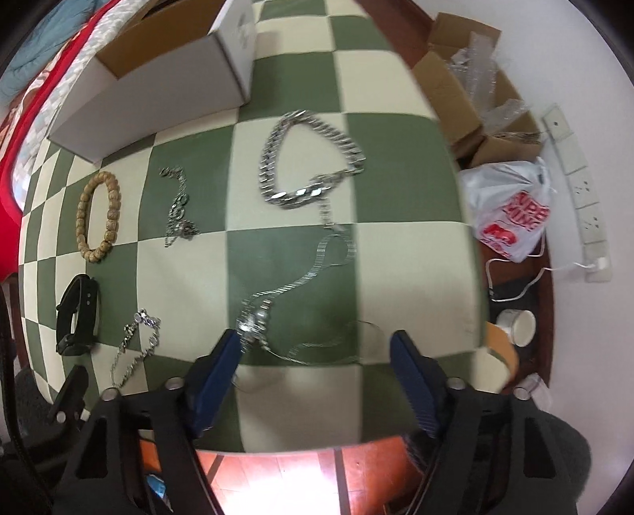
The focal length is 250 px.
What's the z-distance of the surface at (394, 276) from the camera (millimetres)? That's 135mm.
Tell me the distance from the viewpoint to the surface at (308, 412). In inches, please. Roughly 5.0in.
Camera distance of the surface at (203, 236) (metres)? It's roughly 0.142m from the lens.
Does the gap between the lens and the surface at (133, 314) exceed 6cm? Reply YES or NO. YES
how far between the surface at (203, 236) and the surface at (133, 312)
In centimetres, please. I get 8.2cm.
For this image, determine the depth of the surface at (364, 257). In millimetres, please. That's 137mm.
